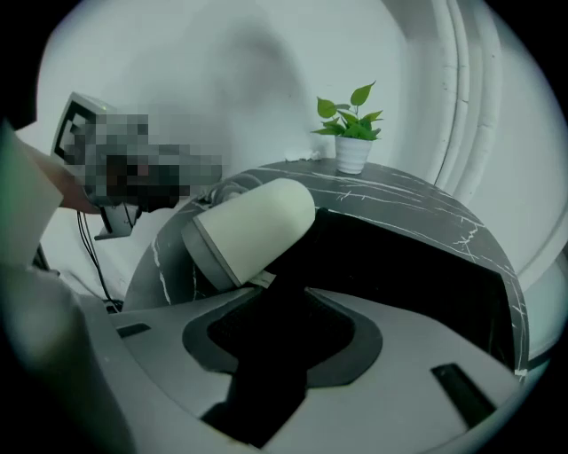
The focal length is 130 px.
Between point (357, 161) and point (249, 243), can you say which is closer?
point (249, 243)

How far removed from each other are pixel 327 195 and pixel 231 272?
22.5cm

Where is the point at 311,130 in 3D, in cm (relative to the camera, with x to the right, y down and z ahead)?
(9.9, -35.0, 43.4)

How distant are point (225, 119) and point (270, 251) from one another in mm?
430

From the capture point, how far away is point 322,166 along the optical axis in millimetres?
408

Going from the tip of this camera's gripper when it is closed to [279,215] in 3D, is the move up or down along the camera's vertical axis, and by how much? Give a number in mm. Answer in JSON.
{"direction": "up", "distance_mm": 61}

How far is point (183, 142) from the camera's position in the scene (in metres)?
0.297

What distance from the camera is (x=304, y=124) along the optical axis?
413mm

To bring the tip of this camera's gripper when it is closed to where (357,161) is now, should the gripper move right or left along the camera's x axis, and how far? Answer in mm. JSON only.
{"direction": "right", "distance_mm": 204}

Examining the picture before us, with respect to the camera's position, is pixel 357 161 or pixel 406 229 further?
pixel 357 161

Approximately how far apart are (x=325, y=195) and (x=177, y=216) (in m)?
0.288

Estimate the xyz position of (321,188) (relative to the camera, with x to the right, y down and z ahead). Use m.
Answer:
(0.081, -0.079, 0.279)

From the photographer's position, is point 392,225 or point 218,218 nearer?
point 218,218

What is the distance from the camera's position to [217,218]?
9.2cm

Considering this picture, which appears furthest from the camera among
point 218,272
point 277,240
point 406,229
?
point 406,229

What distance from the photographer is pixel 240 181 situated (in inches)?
13.24

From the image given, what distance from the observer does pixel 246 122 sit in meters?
0.348

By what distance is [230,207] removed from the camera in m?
0.101

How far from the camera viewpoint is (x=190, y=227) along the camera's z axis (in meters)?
0.087

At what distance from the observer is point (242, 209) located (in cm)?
10.2

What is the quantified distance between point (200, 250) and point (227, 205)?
0.139ft

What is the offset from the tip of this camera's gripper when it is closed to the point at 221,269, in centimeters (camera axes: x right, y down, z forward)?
(-3.6, -2.2, -2.1)

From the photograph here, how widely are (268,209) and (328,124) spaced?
334 millimetres

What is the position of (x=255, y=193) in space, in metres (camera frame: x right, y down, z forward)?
(-0.026, -0.028, 0.118)

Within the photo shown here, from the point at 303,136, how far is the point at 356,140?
229mm

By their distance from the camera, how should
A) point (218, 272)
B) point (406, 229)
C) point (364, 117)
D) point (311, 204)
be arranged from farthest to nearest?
point (364, 117)
point (406, 229)
point (311, 204)
point (218, 272)

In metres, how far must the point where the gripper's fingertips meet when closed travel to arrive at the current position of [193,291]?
0.099
